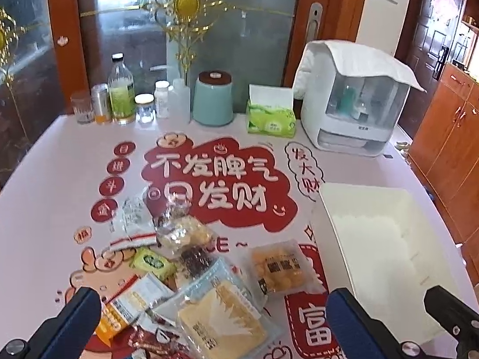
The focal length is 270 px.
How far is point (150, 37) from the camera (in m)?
0.61
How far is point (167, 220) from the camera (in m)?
0.45
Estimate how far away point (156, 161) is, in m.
0.60
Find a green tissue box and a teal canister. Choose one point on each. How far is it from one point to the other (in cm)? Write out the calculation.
Green tissue box: at (269, 109), depth ~ 66.3 cm
Teal canister: at (213, 109), depth ~ 66.9 cm
Gap across the image ~ 14.8 cm
Depth gap = 66.9 - 66.3 = 0.6 cm
Total distance = sqrt(gap across the image**2 + depth gap**2) = sqrt(14.8**2 + 0.6**2) = 14.8 cm
